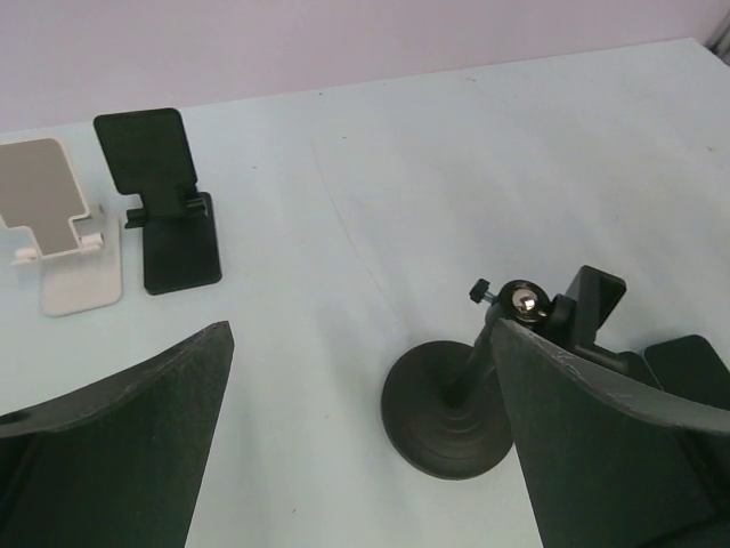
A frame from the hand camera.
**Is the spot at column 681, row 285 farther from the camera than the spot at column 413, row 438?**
yes

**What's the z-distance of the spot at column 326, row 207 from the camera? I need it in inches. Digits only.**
18.9

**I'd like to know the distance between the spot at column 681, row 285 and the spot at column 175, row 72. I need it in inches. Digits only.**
23.7

